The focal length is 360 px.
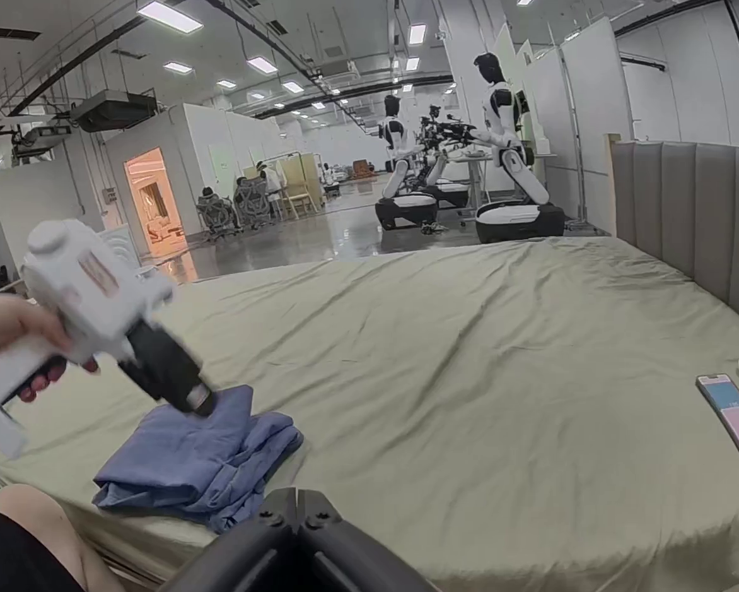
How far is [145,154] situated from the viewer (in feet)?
22.37

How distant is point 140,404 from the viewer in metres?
0.55

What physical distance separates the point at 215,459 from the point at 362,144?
28.864 ft

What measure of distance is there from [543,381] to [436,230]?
3.56 m

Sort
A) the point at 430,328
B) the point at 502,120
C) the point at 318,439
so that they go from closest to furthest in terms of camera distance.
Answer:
the point at 318,439, the point at 430,328, the point at 502,120

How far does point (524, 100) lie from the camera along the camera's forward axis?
240.8cm

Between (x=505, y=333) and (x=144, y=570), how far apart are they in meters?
0.70

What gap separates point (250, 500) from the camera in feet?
1.10

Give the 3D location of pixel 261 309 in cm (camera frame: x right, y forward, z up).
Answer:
(-29.3, 95.2, -3.5)

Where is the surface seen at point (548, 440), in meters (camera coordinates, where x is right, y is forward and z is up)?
(0.226, 0.385, -0.164)

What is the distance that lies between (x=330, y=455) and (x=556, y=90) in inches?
163.21

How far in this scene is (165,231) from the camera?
296.89 inches

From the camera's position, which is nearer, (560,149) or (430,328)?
(430,328)

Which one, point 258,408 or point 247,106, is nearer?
point 258,408

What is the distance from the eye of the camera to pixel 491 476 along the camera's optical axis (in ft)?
1.15

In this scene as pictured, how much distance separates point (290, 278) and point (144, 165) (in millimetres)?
8197

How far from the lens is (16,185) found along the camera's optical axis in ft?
15.34

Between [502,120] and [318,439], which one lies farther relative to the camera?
[502,120]

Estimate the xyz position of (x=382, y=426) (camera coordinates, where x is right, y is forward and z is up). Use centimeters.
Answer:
(2.1, 44.8, -16.8)

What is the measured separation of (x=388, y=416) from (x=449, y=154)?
553.2 centimetres

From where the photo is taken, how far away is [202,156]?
6.99 m

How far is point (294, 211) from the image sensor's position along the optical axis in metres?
7.34

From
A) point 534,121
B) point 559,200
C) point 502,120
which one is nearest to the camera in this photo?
point 502,120
